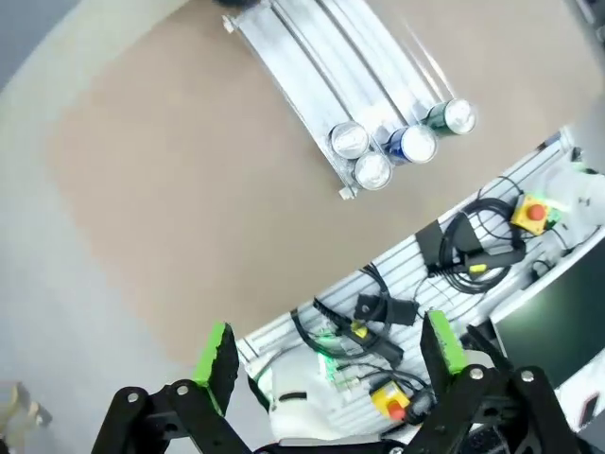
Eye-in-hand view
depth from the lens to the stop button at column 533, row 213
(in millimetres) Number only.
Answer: 633
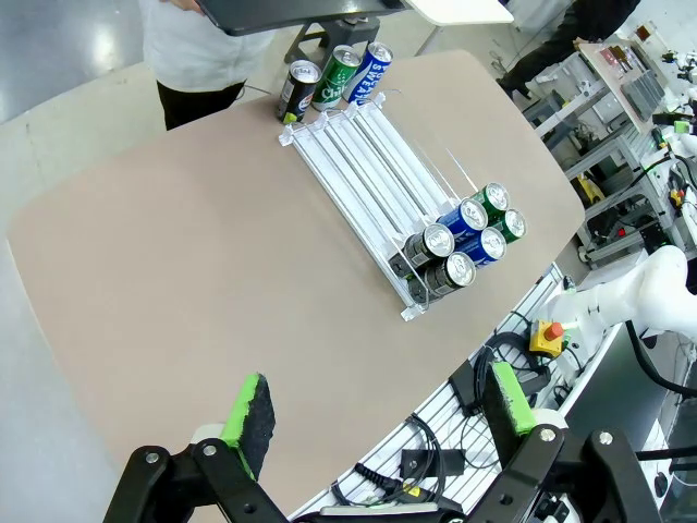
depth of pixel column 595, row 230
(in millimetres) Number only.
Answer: 2225
